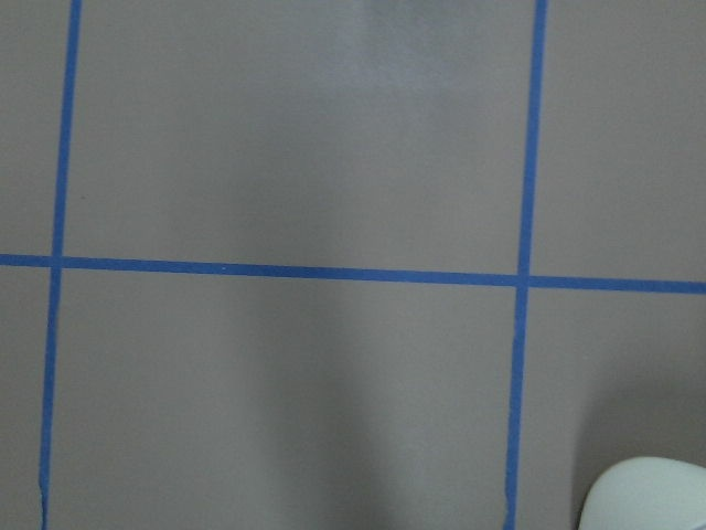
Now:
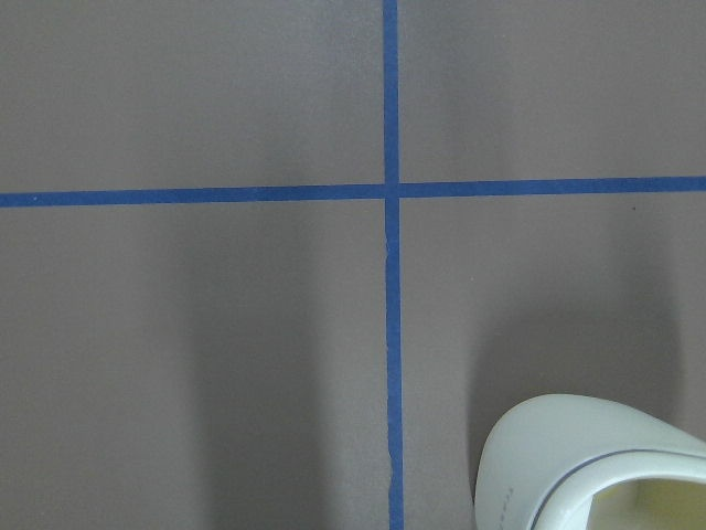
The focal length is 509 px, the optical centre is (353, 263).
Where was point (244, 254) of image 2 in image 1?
[396, 324]
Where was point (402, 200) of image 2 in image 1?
[530, 289]
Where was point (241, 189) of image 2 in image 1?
[397, 270]
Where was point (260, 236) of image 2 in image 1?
[411, 310]
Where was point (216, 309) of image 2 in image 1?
[370, 368]
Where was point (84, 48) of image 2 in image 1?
[275, 145]
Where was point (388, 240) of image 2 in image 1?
[517, 321]
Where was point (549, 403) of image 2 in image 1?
[648, 467]
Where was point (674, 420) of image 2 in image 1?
out of view
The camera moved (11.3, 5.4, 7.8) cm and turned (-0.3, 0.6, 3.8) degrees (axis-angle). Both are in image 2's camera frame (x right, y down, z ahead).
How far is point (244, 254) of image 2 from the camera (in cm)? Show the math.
In image 1: (396, 324)
Lens distortion: small
Without the rotation = (396, 324) rotated by (0.3, -0.6, -3.8) degrees = (394, 318)
Disparity in x = 394 - 244 = 150 px
Pixels from centre = 394 - 353 = 41 px
Depth = (focal length * move right - pixels from centre * move ahead) / disparity = (509 * 11.3 - 41 * 7.8) / 150 = (5751.7 - 319.8) / 150 = 5431.9 / 150 = 36.2 cm
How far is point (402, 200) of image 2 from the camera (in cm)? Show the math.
In image 1: (530, 289)
Lens distortion: small
Without the rotation = (530, 289) rotated by (0.3, -0.6, -3.8) degrees = (525, 275)
Disparity in x = 525 - 402 = 123 px
Pixels from centre = 525 - 353 = 172 px
Depth = (focal length * move right - pixels from centre * move ahead) / disparity = (509 * 11.3 - 172 * 7.8) / 123 = (5751.7 - 1341.6) / 123 = 4410.1 / 123 = 35.9 cm
